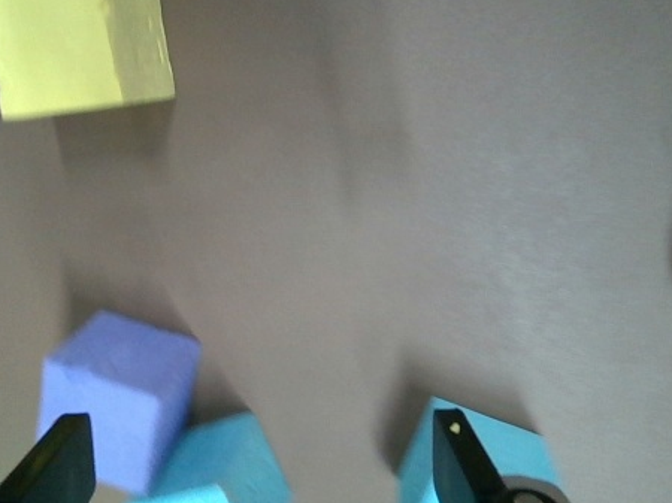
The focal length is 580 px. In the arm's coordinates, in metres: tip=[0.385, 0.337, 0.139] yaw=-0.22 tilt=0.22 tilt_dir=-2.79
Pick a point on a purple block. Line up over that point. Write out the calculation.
Purple block: pixel (120, 397)
Spot straight below the gripper: (329, 258)
Offset right in the picture ≈ -0.092 m
Offset up in the picture ≈ -0.054 m
Picture right, in the arm's axes = (cos(yaw), sin(yaw)) = (cos(-0.22), sin(-0.22)) = (0.976, -0.218)
Picture up, in the arm's axes = (-sin(yaw), cos(yaw)) = (0.218, 0.976)
Move = offset right × picture right + offset up × picture up = -0.092 × (0.976, -0.218) + (-0.054) × (0.218, 0.976) = (-0.102, -0.033) m
New position = tip + move = (0.385, 0.337) + (-0.102, -0.033) = (0.283, 0.304) m
Distance to move = √((-0.102)² + (-0.033)²) = 0.107 m
Lined up before the move (within 0.02 m)? 0.107 ≥ 0.02, so no
